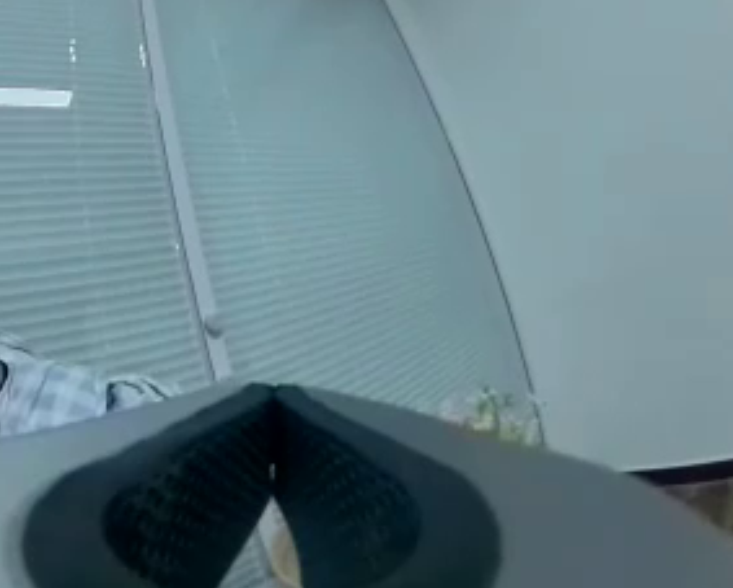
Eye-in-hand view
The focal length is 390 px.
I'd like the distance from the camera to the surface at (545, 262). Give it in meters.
1.513 meters.
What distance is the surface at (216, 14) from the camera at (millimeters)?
777 millimeters.
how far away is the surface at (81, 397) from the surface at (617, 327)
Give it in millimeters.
1617 millimeters.
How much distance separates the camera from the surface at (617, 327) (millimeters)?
1408 millimeters.
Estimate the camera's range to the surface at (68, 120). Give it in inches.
20.0 inches.
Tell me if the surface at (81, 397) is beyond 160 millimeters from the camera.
Yes.
